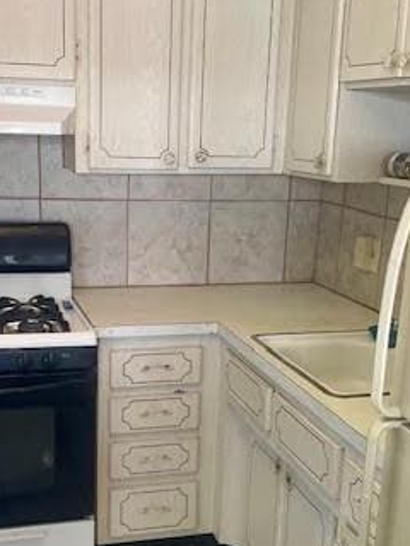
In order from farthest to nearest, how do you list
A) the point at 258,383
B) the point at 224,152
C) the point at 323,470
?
the point at 224,152 → the point at 258,383 → the point at 323,470

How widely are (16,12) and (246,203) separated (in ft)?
3.66

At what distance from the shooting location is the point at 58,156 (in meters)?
2.94

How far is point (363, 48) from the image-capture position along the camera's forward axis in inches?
93.3

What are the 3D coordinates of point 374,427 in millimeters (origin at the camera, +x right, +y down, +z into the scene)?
(307, 280, 1448)

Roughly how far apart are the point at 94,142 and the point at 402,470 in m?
1.66

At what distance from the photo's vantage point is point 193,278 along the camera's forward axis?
318cm

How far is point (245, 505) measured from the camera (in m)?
2.70

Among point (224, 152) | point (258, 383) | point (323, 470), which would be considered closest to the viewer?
point (323, 470)

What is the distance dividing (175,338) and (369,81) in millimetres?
981

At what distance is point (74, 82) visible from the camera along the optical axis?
266 centimetres

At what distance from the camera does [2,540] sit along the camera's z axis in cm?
246

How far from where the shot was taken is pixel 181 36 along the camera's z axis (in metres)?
2.75

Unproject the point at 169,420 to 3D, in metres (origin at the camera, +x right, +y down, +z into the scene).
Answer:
(-0.12, 0.50, 2.68)

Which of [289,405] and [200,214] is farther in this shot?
[200,214]

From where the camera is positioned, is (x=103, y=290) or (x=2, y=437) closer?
(x=2, y=437)

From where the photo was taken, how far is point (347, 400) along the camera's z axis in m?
1.96

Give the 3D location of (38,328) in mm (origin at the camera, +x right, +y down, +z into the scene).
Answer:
(-513, 171, 2457)

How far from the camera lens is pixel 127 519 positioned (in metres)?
2.70

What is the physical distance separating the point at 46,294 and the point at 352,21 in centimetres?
134

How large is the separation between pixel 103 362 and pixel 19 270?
19.5 inches

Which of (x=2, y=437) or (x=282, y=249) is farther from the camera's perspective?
(x=282, y=249)

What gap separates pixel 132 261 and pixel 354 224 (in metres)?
0.84
